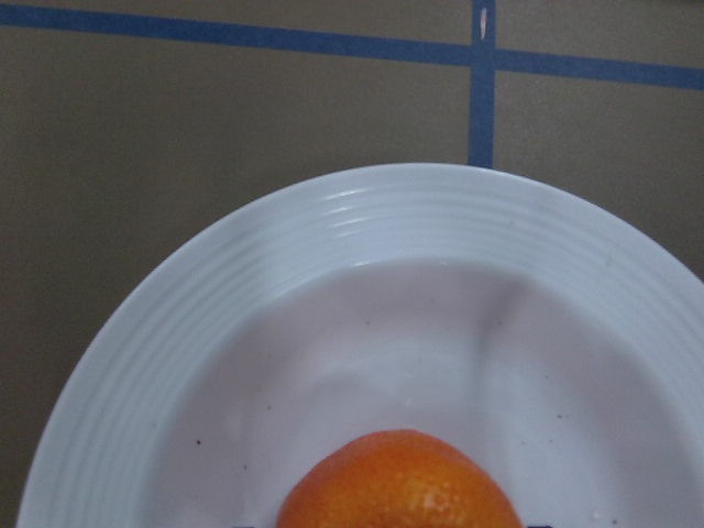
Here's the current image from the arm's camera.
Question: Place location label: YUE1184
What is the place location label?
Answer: YUE1184

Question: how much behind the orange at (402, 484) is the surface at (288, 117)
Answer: roughly 6.7 cm

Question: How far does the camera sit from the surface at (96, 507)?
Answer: roughly 13.9 cm

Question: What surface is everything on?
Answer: A brownish surface with blue tape lines

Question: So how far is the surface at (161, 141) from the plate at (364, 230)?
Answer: roughly 9.5 cm

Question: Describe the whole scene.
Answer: A white plate with a ridged rim rests on a brownish surface, and an orange fruit on it is cut off by the bottom of the picture. Blue tape lines cross on the surface beyond the plate. The lighting is dim, and there are a few dark specks on the plate.

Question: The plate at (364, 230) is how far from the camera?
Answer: roughly 15.8 cm

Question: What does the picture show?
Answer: An orange citrus fruit sits on a white plate, on a brownish surface marked with blue tape.

